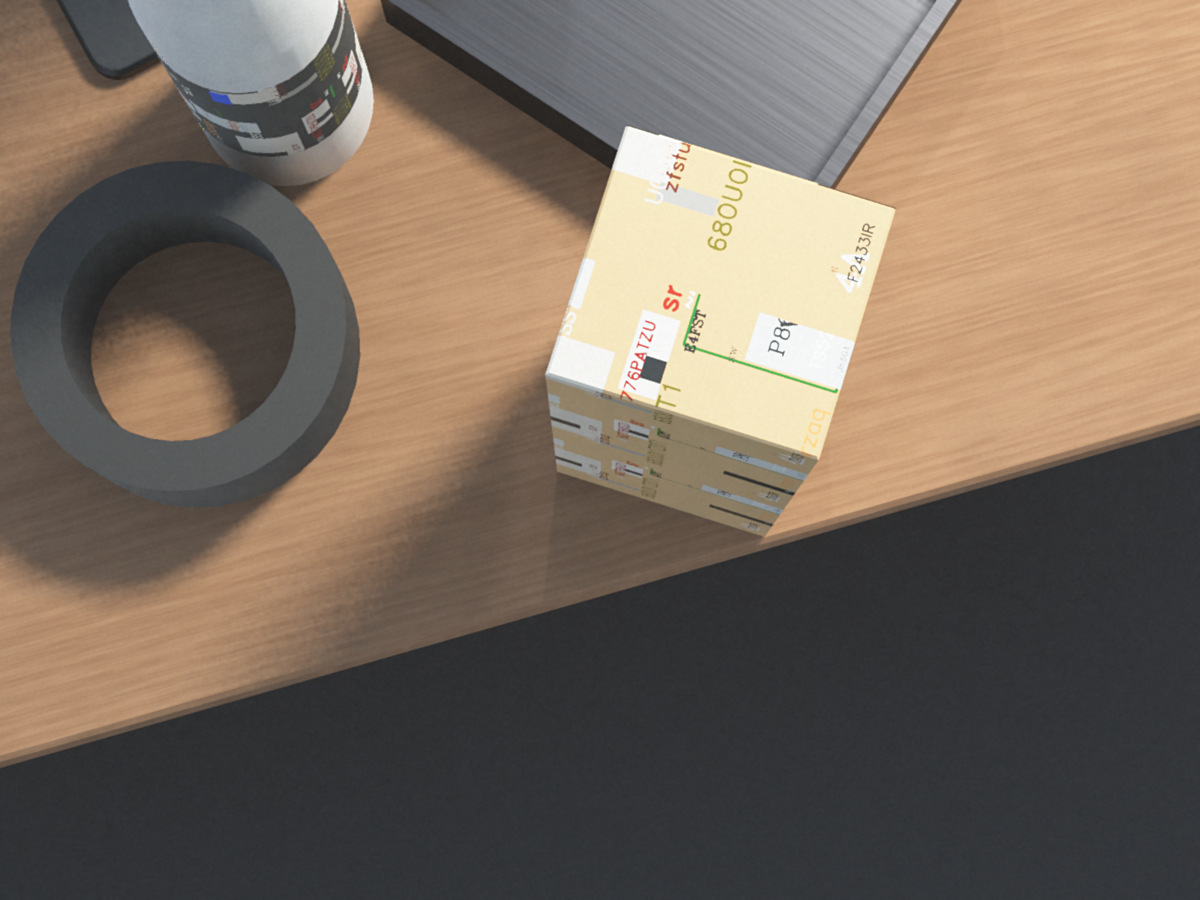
Between the box at [710, 330] and the surface at [318, 199], the greater distance from the camera belongs to the surface at [318, 199].
The image puts the surface at [743, 646] at a depth of 1644 millimeters.
Ranking the surface at [834, 93] and the surface at [743, 786] by depth, the farther comes out as the surface at [743, 786].
Of the two, the surface at [650, 497] and the surface at [775, 395], the one nearest the camera is the surface at [775, 395].
The surface at [522, 802] sits 1630 millimeters from the camera.
Between the surface at [522, 802] and the surface at [743, 786], the distance is 149 millimeters.
